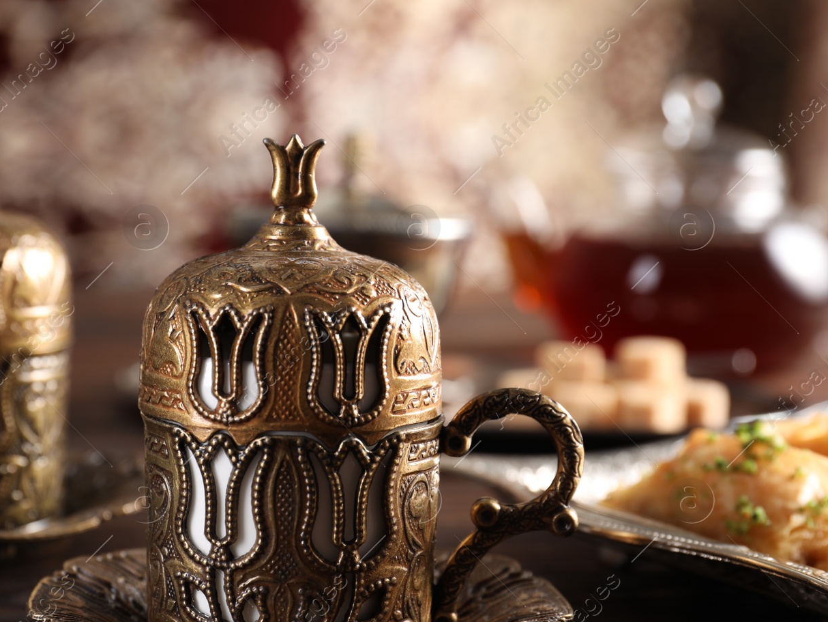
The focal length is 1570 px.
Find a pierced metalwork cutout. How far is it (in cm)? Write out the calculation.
Position in the image: (228, 362)
Edges: (227, 422), (229, 306)
Apparent span = sqrt((229 - 227)^2 + (422 - 306)^2) = 116 px
Actual span: about 2.4 cm
Depth = focal length * actual span / apparent span = 1570 * 2.4 / 116 = 32.5 cm
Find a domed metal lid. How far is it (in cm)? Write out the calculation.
Position in the image: (291, 330)
Edges: (143, 330), (438, 332)
Apparent span = sqrt((438 - 143)^2 + (332 - 330)^2) = 295 px
Actual span: about 6.1 cm
Depth = focal length * actual span / apparent span = 1570 * 6.1 / 295 = 32.5 cm
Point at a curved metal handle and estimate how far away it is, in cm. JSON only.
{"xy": [509, 515], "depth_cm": 34.3}
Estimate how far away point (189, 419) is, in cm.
32.9
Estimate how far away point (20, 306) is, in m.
0.410
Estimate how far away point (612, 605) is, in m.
0.386
